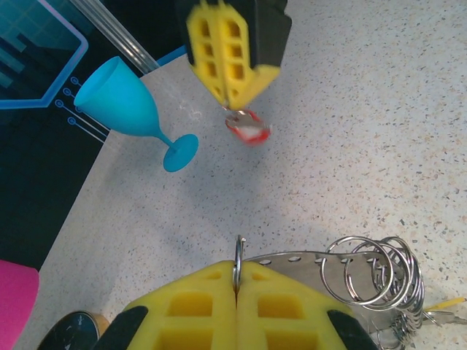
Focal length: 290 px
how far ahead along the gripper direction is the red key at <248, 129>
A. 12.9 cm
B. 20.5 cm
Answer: A.
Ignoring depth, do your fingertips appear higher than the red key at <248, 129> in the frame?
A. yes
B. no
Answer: B.
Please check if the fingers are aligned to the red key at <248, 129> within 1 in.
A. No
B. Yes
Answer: B.
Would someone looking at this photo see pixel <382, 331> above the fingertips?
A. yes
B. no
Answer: B.
